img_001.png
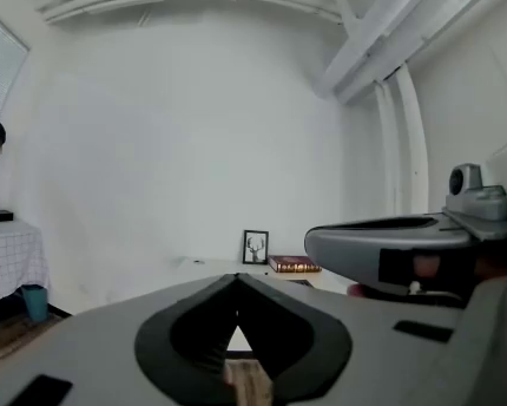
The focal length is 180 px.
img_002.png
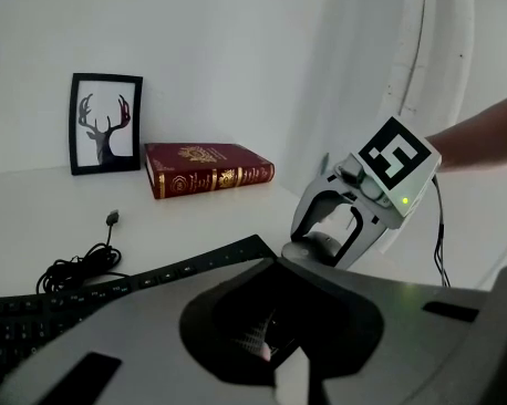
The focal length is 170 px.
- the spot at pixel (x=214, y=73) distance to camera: 13.4 in
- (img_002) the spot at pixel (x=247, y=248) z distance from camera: 7.9 in
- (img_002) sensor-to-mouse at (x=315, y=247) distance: 8.5 in
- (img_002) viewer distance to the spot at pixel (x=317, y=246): 8.6 in
